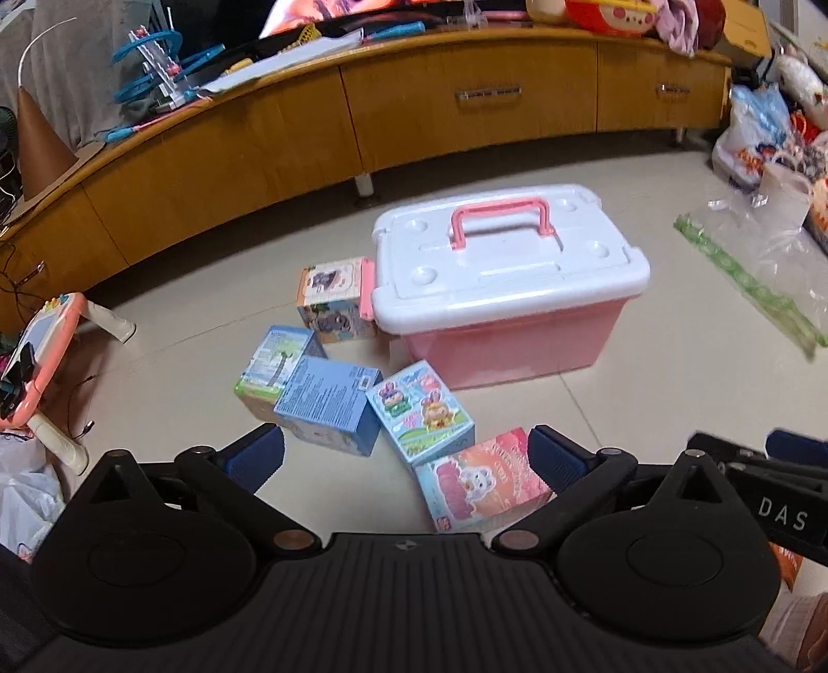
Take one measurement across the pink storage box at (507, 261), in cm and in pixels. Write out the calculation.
Actual size: about 23.8 cm
Opposite edges: (496, 190), (526, 380)
Size in pixels = sqrt((526 - 496)^2 + (380 - 190)^2) = 192 px
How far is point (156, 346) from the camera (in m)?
0.63
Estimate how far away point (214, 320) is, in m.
0.65
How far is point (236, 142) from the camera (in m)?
0.56
